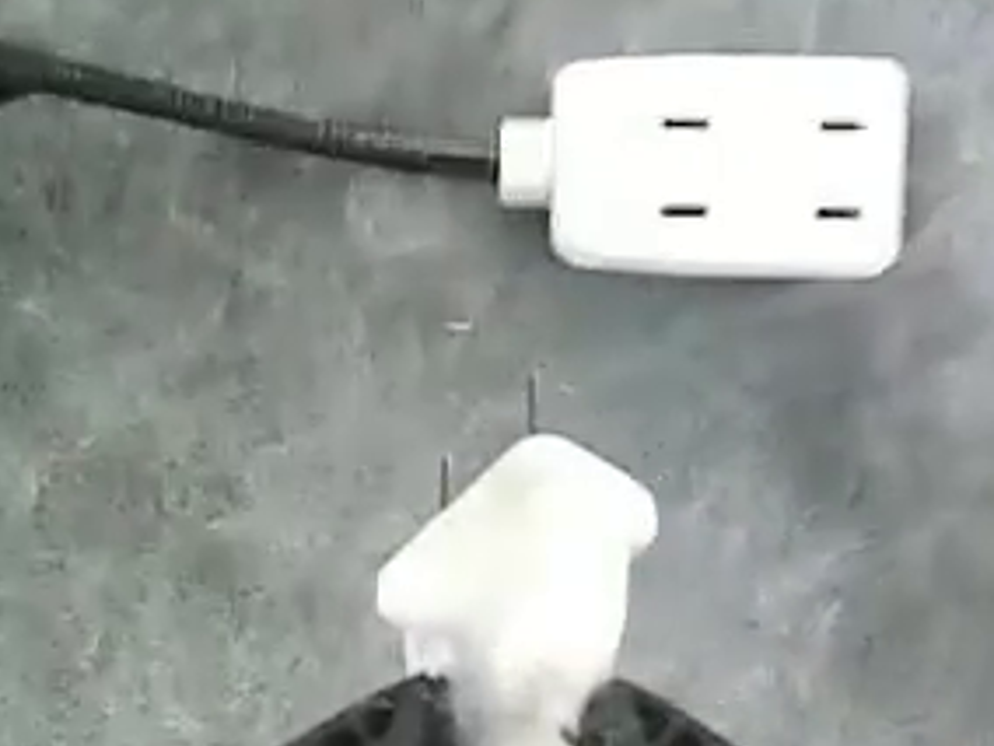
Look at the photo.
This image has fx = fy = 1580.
Q1. Range to the white two-prong plug at 523,558? I need it in inches. Roughly is fine.
A1. The white two-prong plug at 523,558 sits about 5 inches away.

Q2. Please tell me how long the white outlet block at 726,166 is. I need it in inches. Roughly is fine.
A2. around 2 inches

Q3. 2 inches wide hole, the white outlet block at 726,166 pass or not
Reply YES or NO.
A3. YES

